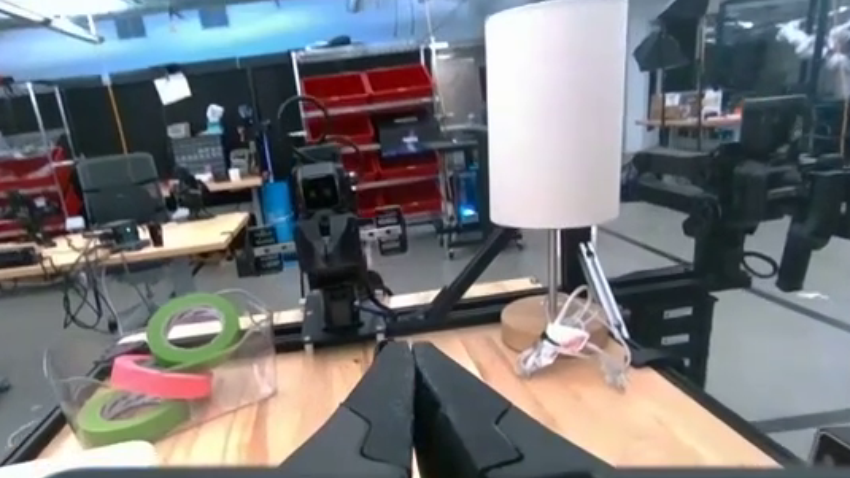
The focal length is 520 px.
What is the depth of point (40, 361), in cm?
312.0
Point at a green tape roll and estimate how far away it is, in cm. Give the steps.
Location: (183, 359)
Edge pixels: (146, 332), (239, 332)
Size in the image = 239 - 146 = 93 px
Real size ≈ 11.8 cm
Depth = focal length · real size / size in the image = 520 · 11.8 / 93 = 66.0 cm
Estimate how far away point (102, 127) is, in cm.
459.3
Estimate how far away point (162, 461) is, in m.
0.546
